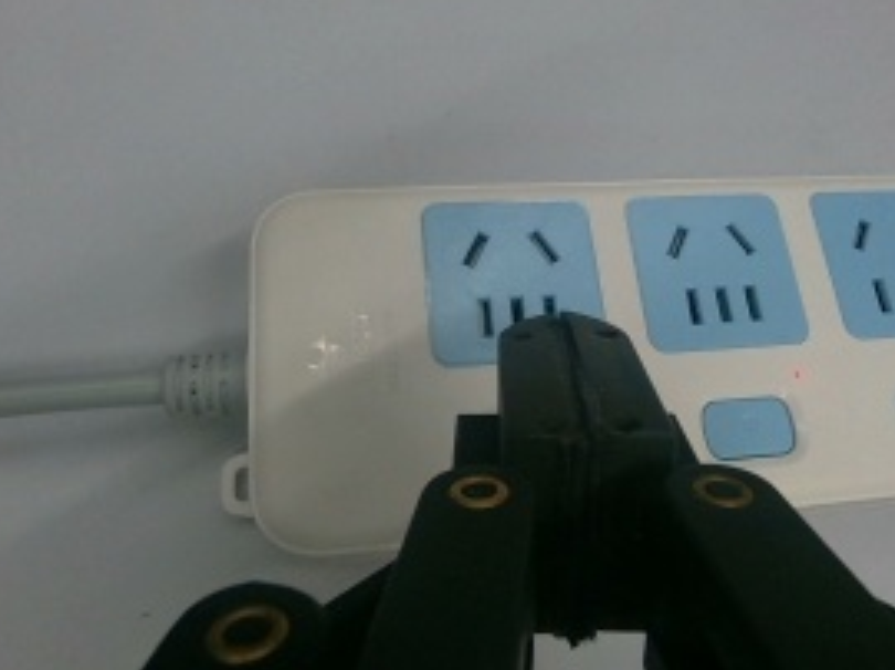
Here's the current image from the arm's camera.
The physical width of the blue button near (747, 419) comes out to 1.1 cm.
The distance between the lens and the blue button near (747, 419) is 13.8 cm.
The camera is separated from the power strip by 14.8 cm.
